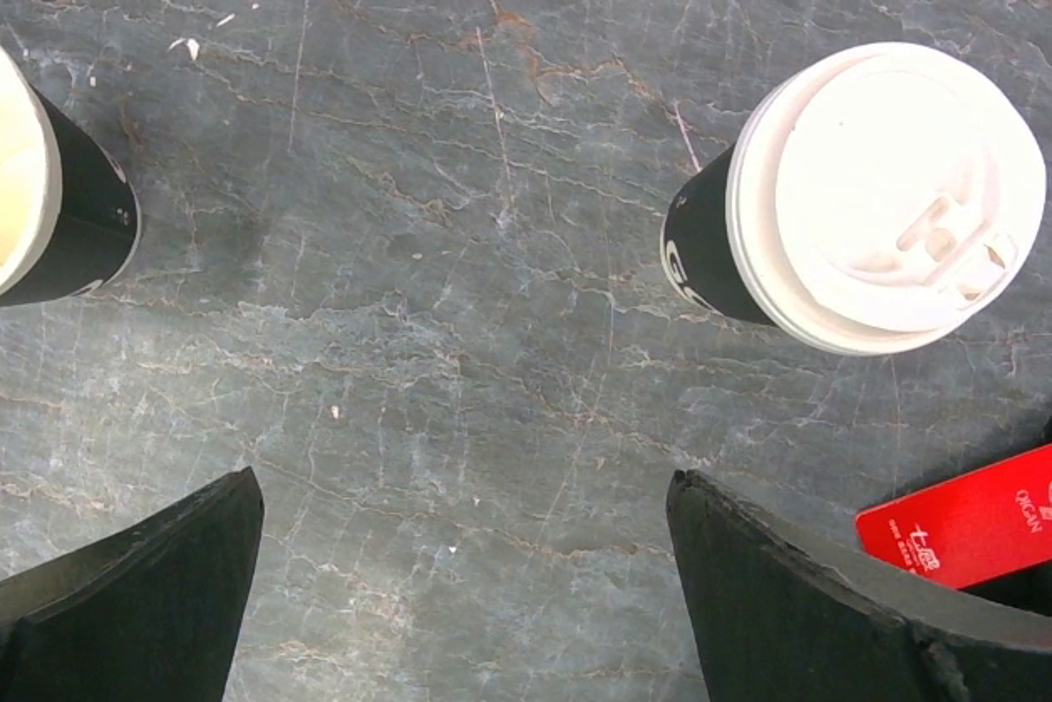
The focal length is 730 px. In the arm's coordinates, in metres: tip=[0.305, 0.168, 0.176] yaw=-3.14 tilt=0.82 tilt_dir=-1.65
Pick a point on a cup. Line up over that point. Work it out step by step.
Cup: pixel (851, 227)
Where the gripper would land: (431, 416)
Offset right in the image ~ 0.114 m
Offset up in the image ~ 0.064 m
Image right, in the arm's axes = (cos(yaw), sin(yaw)) = (cos(-3.14), sin(-3.14)) = (-1.000, -0.002)
Image up, in the arm's axes = (-sin(yaw), cos(yaw)) = (0.002, -1.000)
Move = offset right * image right + offset up * image up = 0.114 * (-1.000, -0.002) + 0.064 * (0.002, -1.000) = (-0.114, -0.064) m
New position = tip + move = (0.305, 0.168) + (-0.114, -0.064) = (0.191, 0.104) m
Length of the move = sqrt((-0.114)**2 + (-0.064)**2) = 0.131 m
Lined up before moving (within 0.02 m)? 0.131 >= 0.02, so no
